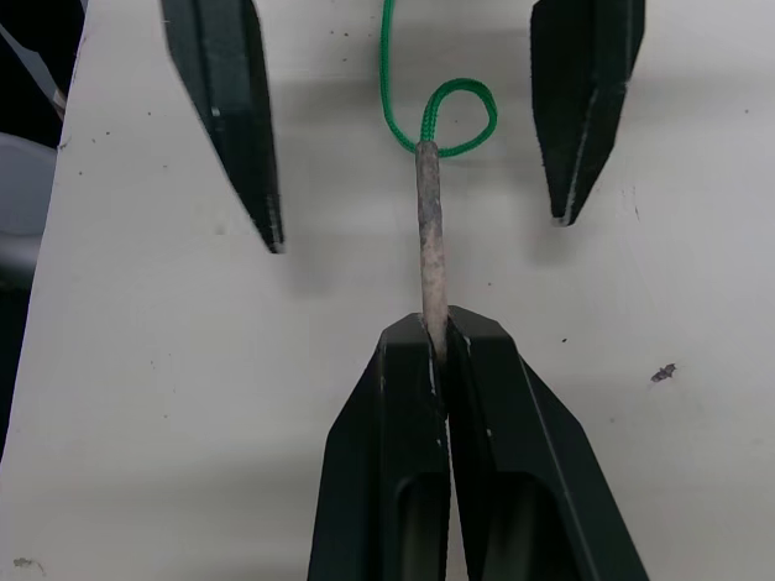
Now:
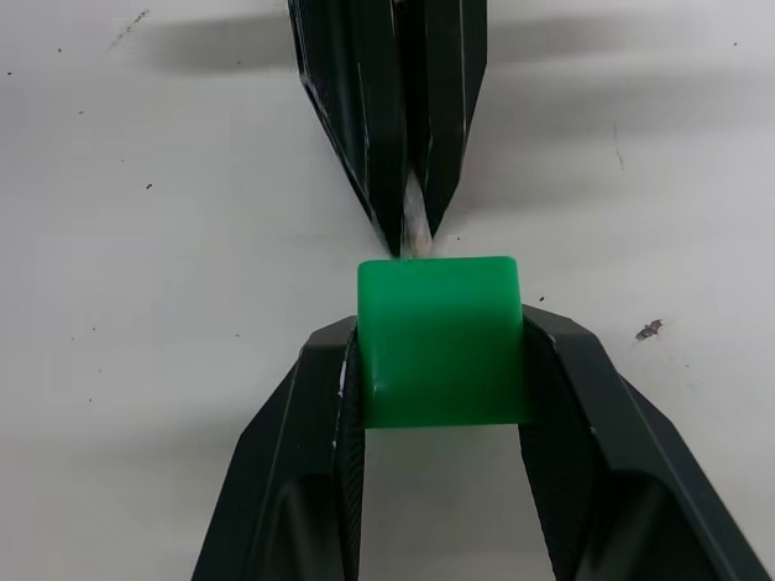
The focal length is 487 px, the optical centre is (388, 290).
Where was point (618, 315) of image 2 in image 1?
[637, 357]
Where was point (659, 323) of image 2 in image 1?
[673, 366]
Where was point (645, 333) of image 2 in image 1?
[660, 375]
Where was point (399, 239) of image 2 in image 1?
moved
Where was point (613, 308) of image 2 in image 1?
[632, 350]
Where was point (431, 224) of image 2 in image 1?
moved
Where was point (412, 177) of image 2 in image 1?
moved
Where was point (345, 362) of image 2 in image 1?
on the gripper
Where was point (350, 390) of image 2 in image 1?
on the gripper
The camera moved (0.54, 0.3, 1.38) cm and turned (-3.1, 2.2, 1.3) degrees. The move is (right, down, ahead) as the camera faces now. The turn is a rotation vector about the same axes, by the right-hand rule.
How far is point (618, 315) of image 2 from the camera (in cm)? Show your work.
In image 1: (637, 357)
Lens distortion: small
With the camera's turn undone = (637, 357) rotated by (3.1, -2.2, -1.3) degrees = (614, 324)
Shift in y = 324 − 315 = 9 px, too small to triangulate
Depth by eye ≈ 10.6 cm
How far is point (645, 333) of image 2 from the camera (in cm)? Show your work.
In image 1: (660, 375)
Lens distortion: small
With the camera's turn undone = (660, 375) rotated by (3.1, -2.2, -1.3) degrees = (636, 341)
Shift in x = 636 − 645 = -9 px, too small to triangulate
Depth by eye ≈ 10.5 cm
